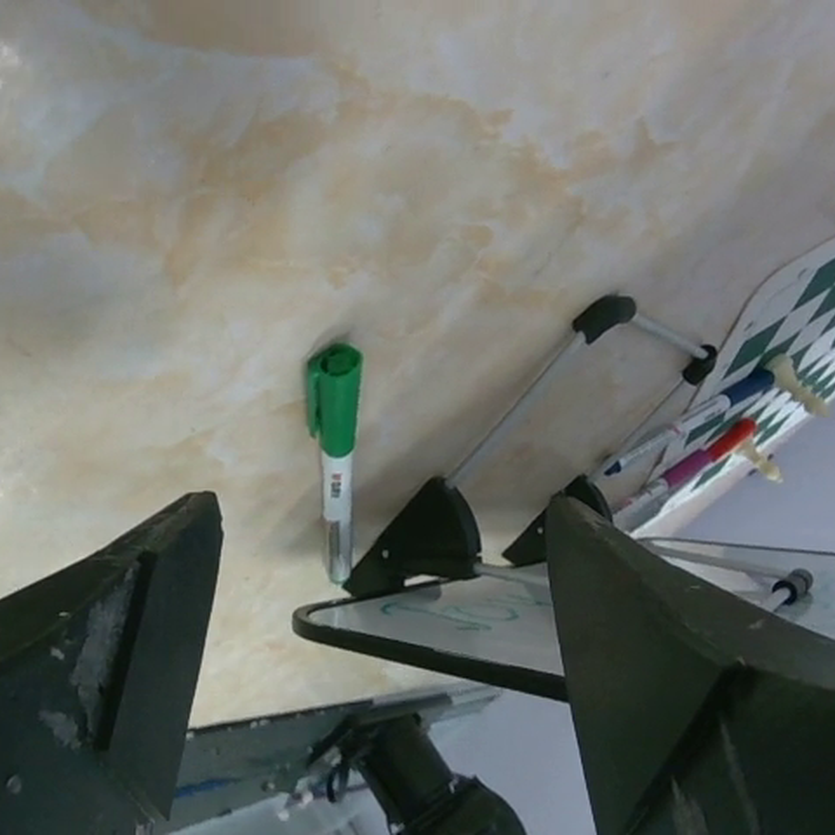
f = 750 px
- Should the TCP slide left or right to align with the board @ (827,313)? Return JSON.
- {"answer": "right"}
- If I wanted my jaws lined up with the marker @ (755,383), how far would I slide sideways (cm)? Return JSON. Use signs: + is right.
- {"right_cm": 24.0}
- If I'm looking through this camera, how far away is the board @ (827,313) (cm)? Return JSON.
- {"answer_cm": 47.5}
